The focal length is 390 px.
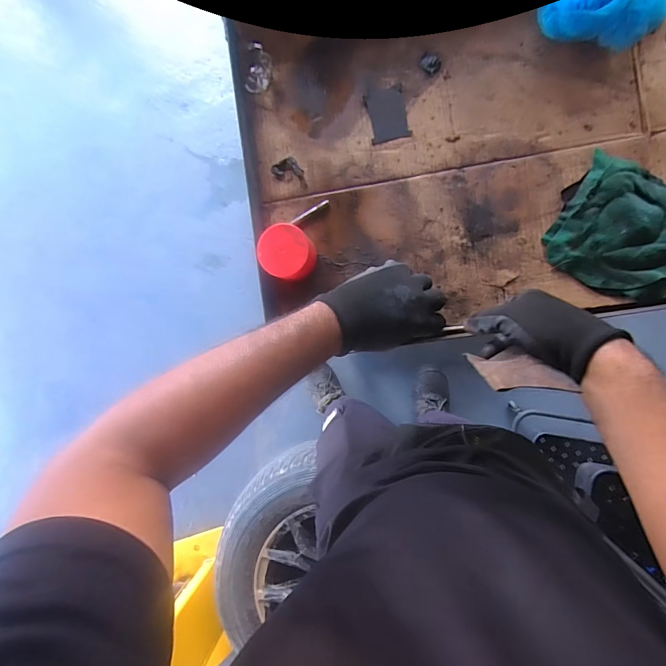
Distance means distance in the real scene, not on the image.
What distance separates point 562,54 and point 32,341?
6.054ft

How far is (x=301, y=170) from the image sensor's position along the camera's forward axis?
0.507m

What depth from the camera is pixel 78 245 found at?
4.630ft

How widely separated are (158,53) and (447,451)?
171.7cm

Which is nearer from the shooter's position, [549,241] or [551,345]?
[551,345]

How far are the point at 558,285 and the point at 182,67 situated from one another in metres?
1.556

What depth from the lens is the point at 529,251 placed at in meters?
0.474

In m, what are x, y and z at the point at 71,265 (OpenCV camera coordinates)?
(-0.976, -0.251, 1.446)

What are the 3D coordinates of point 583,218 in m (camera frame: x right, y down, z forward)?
(0.294, -0.135, 0.454)

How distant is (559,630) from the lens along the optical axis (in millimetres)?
209

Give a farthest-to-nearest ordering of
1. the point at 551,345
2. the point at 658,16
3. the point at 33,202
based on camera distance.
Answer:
the point at 33,202, the point at 658,16, the point at 551,345

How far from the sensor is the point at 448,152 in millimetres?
484

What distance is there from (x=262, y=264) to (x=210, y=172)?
112.9 centimetres

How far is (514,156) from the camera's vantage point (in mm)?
480

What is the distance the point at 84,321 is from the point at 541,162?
1.615 metres

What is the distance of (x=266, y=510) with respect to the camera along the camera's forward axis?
1106 mm

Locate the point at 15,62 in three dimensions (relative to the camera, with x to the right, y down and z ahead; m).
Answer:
(-1.231, -1.047, 1.498)

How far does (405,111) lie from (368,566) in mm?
504

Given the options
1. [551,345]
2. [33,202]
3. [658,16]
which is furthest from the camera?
[33,202]

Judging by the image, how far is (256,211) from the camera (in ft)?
1.631

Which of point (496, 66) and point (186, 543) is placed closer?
point (496, 66)

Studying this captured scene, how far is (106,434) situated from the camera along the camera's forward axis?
271 millimetres
